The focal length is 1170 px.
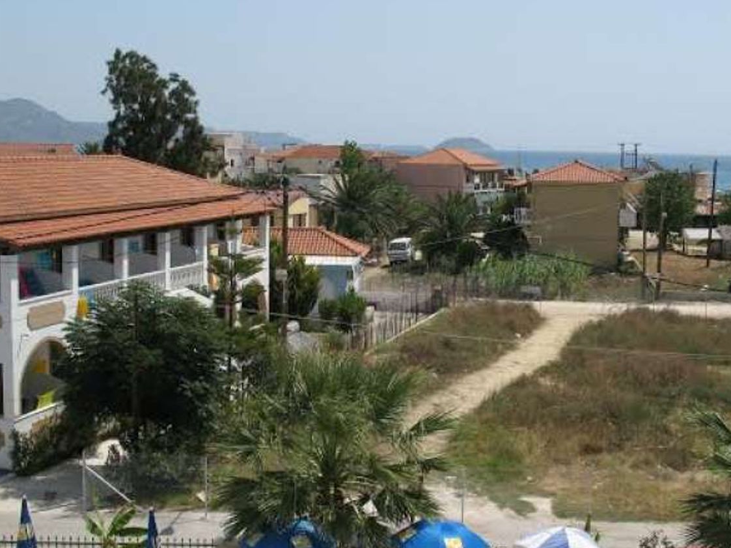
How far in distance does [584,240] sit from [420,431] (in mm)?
47037

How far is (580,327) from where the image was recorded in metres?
41.0

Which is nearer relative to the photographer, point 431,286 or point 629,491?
point 629,491

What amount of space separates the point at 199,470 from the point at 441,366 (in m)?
12.0

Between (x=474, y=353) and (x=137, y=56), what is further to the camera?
(x=137, y=56)

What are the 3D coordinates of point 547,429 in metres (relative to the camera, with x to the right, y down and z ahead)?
(4.33, 3.71, 27.68)

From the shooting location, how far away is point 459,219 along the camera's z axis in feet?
204

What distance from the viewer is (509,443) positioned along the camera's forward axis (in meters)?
27.0

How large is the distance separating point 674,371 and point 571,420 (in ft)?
20.1

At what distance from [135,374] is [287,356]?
3.51 metres

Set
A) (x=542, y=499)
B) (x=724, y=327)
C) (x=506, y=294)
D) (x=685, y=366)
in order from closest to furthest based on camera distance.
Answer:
(x=542, y=499)
(x=685, y=366)
(x=724, y=327)
(x=506, y=294)

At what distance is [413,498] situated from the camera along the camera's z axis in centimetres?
1673

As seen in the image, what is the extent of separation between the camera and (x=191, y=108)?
200 feet

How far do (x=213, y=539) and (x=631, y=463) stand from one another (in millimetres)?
9810

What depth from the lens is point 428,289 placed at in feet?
173

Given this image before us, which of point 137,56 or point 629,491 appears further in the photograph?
point 137,56

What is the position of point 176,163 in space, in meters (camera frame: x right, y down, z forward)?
(-9.71, -5.66, 60.33)

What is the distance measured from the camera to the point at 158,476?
23.6 meters

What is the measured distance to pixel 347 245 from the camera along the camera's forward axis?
163 feet

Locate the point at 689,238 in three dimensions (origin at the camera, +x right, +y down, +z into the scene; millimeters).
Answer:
(21193, -2323, 75957)

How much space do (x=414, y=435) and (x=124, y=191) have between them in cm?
1885

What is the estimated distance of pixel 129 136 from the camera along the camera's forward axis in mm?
60386

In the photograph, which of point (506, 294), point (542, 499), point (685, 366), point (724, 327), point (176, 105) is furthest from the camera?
point (176, 105)
